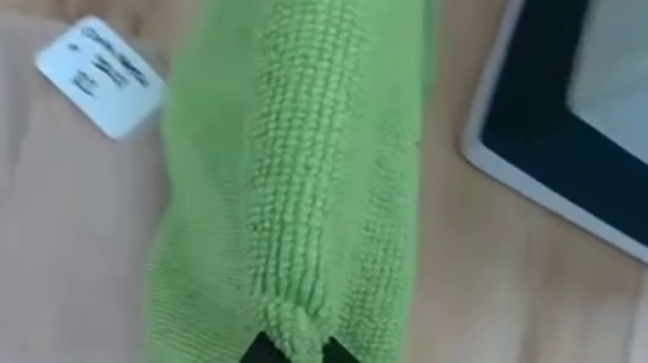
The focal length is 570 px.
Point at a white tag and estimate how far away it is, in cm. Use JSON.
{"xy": [93, 65], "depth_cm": 23.6}
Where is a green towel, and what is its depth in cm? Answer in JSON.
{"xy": [283, 257], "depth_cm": 10.2}
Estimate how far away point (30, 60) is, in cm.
23.2
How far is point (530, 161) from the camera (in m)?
0.287
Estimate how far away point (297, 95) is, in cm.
10.9
